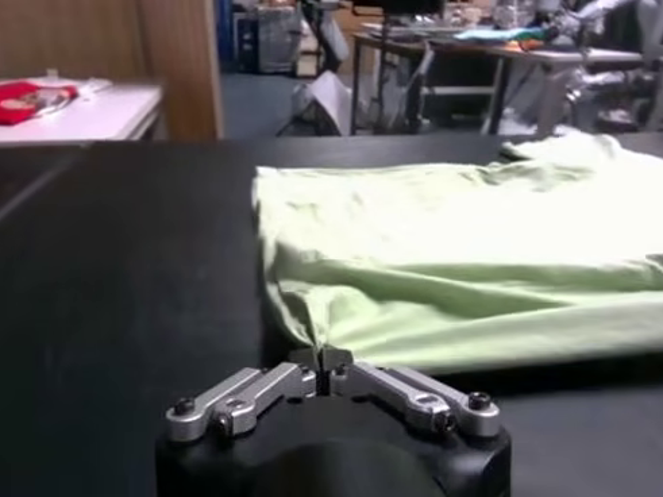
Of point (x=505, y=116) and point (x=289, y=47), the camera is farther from point (x=289, y=47).
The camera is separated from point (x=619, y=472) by 19.6 centimeters.
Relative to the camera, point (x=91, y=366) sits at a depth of 23.2 centimeters.
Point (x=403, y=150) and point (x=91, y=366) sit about 45.2 centimeters from each other.
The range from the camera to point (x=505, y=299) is 27.2 centimeters.
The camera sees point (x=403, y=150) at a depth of 57.7 centimeters.
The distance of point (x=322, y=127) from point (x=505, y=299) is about 340.9 centimeters.
